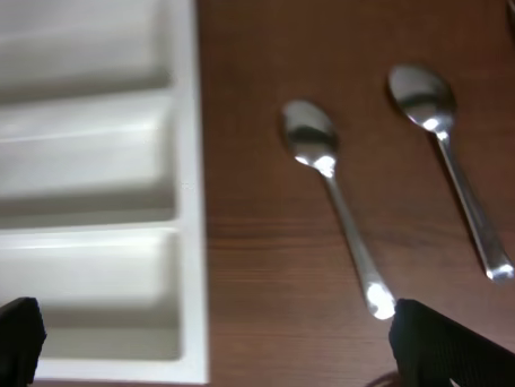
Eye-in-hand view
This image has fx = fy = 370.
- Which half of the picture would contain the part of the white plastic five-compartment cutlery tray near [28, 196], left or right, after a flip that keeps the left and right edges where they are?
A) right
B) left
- B
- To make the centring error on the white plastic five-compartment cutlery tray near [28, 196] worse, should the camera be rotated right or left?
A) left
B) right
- B
